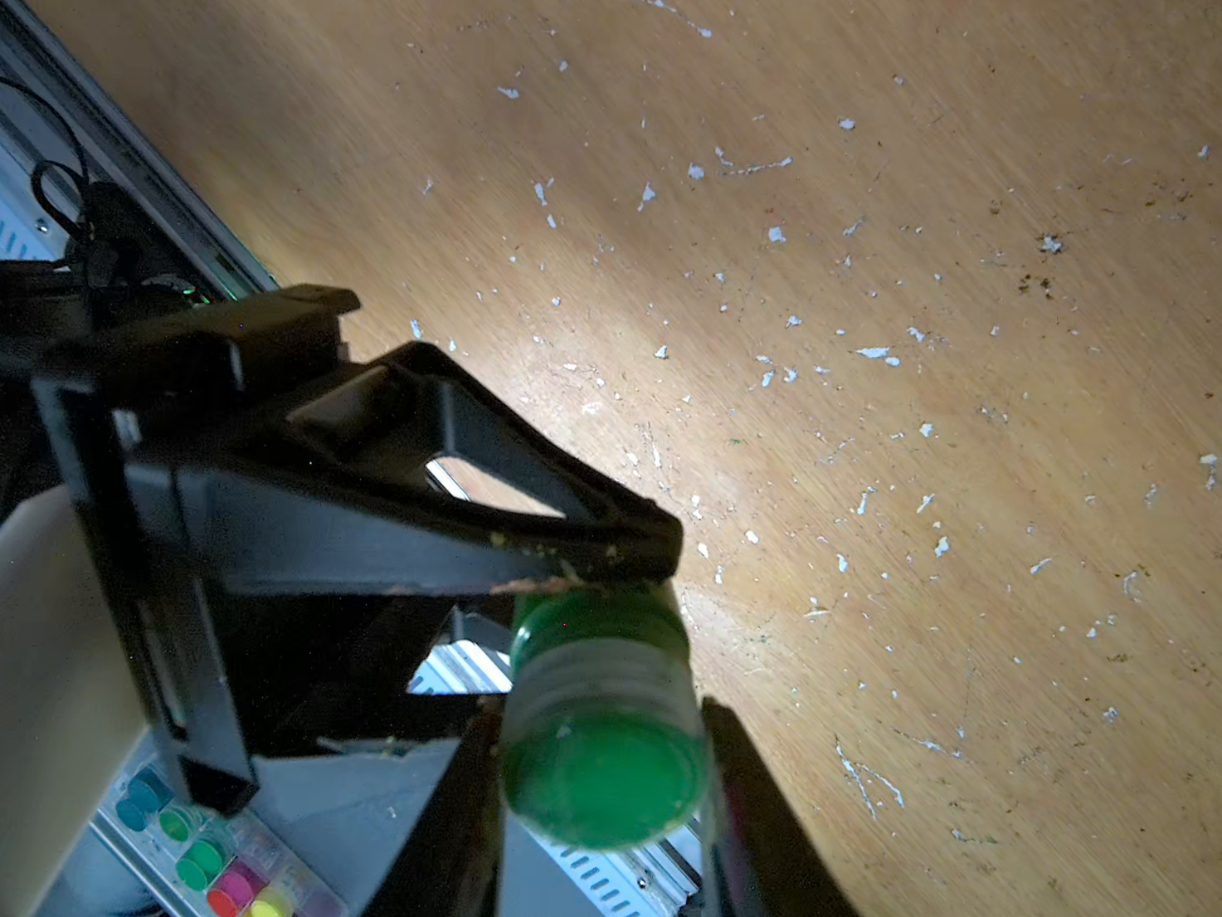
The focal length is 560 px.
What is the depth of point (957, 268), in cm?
25.7
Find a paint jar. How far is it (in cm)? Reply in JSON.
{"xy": [605, 743], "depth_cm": 7.5}
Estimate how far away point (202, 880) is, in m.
0.465
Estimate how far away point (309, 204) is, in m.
0.336
